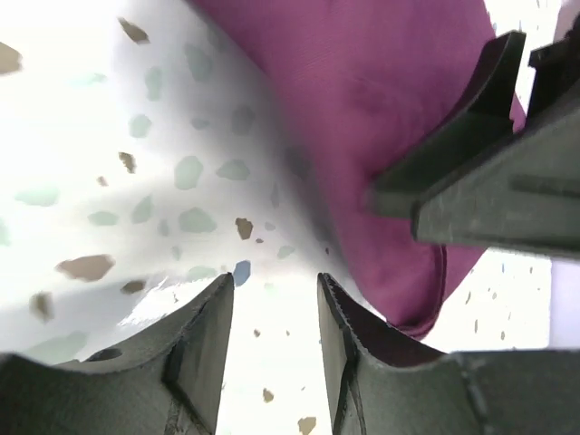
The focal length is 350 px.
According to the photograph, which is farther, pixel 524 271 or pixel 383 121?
pixel 524 271

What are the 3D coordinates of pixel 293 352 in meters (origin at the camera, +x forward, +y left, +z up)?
(0.237, 0.002, -0.088)

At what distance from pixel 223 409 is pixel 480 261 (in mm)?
356

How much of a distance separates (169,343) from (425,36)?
8.77 inches

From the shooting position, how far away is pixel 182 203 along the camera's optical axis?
181 mm

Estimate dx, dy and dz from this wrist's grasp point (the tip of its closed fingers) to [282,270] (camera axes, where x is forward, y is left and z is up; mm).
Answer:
(79, 1, -8)

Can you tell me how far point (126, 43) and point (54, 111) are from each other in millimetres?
45

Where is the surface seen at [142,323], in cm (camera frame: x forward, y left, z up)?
(17.2, 7.5, -5.1)

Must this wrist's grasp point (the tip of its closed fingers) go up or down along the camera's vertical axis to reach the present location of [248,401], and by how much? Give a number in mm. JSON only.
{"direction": "down", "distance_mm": 86}

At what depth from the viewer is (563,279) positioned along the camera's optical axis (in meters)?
0.630

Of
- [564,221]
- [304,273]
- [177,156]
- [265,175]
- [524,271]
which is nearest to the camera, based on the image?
[564,221]

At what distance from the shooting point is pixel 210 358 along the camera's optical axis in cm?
10.0

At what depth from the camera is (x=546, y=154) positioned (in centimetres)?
11.5

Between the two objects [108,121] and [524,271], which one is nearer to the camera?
[108,121]

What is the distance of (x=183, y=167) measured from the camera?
0.593 ft

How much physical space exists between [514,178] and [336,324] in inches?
3.07

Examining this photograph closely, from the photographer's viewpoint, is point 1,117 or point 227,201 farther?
point 227,201

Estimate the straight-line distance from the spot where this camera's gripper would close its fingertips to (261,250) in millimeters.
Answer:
69

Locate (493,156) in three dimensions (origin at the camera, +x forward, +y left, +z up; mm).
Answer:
(117, -66, 21)

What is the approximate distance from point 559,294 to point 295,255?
63.7 centimetres

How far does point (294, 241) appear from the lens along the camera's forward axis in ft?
0.763

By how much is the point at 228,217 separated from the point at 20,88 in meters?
0.106

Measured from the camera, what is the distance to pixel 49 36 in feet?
0.464

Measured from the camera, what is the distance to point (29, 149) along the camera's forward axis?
0.457 ft

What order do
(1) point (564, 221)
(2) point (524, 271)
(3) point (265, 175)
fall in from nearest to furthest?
(1) point (564, 221)
(3) point (265, 175)
(2) point (524, 271)

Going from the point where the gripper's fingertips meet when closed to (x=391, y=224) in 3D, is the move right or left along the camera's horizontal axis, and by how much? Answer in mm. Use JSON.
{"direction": "right", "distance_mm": 62}

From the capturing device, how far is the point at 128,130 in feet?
0.533
